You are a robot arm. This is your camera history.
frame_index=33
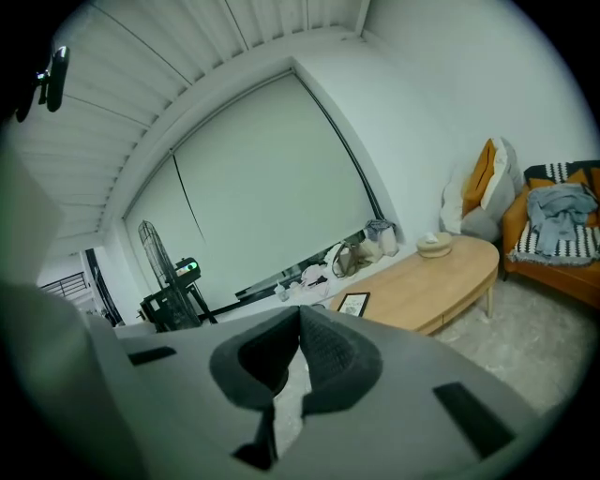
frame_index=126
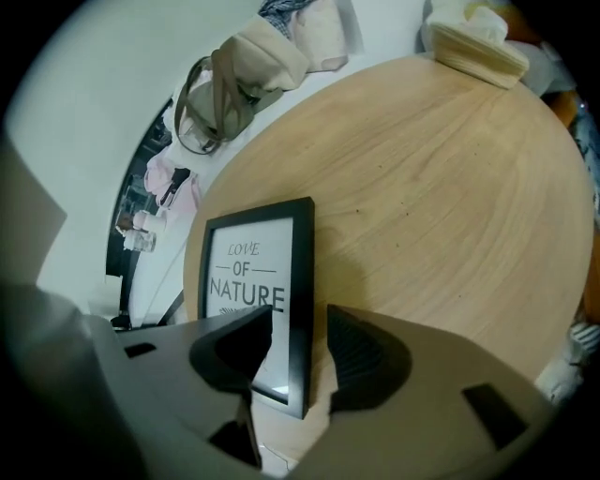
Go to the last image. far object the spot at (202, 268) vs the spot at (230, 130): the spot at (230, 130)
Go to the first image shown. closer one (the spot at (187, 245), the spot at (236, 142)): the spot at (236, 142)
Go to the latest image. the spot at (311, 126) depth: 15.3 cm
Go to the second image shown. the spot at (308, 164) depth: 14.0 cm
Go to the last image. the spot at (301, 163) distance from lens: 14.5 cm
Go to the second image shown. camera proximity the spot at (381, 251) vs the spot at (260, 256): the spot at (381, 251)
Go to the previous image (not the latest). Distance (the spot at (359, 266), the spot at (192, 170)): 196.6 cm
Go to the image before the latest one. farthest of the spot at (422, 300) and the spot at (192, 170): the spot at (192, 170)
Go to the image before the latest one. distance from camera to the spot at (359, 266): 115.5 cm
